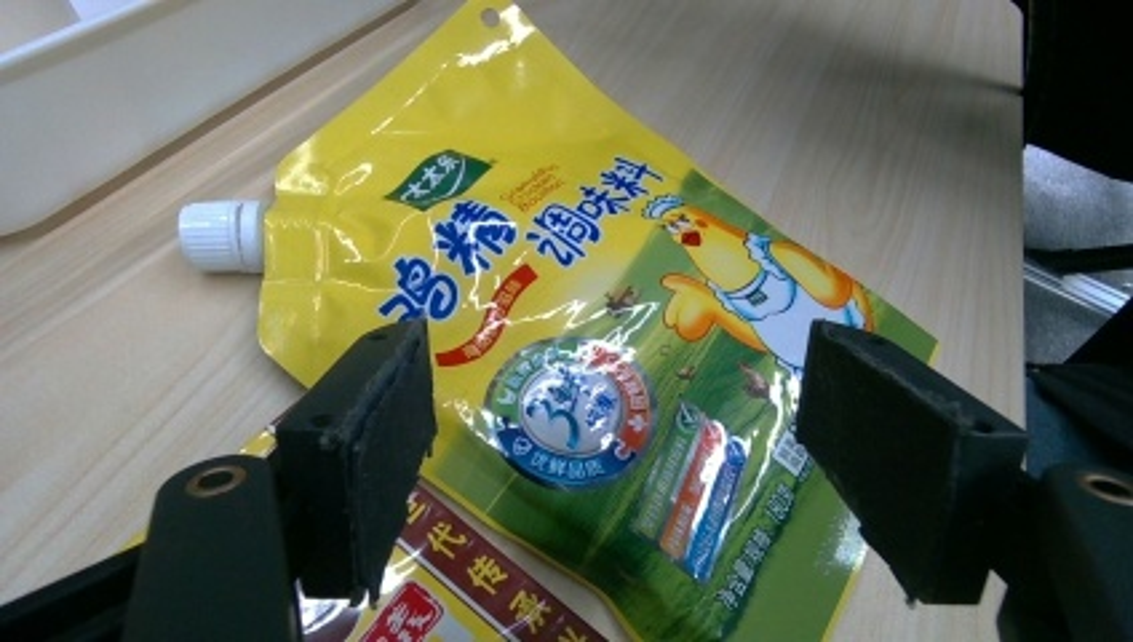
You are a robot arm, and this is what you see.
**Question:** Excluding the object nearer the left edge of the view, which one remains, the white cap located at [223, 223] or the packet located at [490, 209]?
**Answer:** the packet

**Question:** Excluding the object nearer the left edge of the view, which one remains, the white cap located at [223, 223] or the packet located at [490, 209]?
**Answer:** the packet

